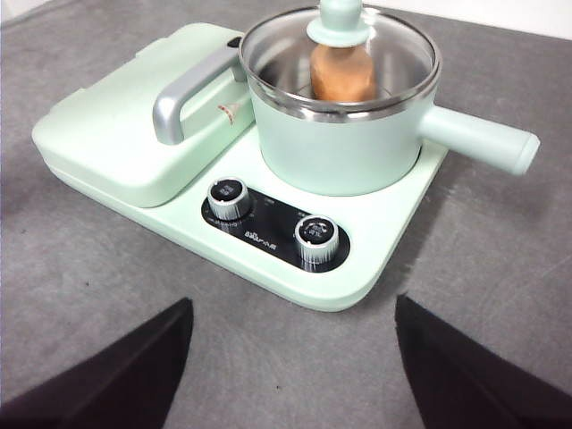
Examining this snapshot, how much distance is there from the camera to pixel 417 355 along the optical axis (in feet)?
0.338

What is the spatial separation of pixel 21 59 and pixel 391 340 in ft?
2.349

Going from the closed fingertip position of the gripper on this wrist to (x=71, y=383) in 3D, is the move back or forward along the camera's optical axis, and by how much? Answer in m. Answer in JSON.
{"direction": "back", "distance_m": 0.047}

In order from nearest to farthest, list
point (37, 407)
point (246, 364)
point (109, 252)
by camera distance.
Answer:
point (37, 407) < point (246, 364) < point (109, 252)

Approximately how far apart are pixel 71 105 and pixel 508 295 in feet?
1.457

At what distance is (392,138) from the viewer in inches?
12.17

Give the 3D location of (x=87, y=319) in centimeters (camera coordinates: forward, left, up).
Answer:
(34.8, 17.7, -9.2)

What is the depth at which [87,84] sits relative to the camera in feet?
1.945

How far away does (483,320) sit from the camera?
1.070 feet

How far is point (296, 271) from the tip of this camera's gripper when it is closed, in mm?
179

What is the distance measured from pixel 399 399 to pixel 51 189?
16.44 inches

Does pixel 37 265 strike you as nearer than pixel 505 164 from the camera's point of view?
No

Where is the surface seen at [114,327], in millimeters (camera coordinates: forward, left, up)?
(342, 150, -97)

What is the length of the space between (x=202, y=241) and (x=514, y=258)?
0.274 meters

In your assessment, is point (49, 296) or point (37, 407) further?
point (49, 296)

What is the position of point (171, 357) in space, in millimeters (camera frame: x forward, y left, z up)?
(104, 31, -37)

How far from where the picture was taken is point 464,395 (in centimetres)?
8.1

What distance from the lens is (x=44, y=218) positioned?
0.428 metres

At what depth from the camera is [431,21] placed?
2.165ft

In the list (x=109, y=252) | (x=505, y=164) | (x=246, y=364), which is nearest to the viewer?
(x=505, y=164)

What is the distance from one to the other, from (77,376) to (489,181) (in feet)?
1.404

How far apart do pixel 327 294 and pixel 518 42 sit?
53.8 cm

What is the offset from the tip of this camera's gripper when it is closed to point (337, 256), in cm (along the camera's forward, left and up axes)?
(18.3, -3.3, -0.3)

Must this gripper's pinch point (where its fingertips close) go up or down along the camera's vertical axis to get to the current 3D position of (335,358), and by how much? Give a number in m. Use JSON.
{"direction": "down", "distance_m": 0.084}

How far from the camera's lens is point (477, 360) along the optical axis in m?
0.084

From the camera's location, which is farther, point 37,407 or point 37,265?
point 37,265

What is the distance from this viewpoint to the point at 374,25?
364 mm
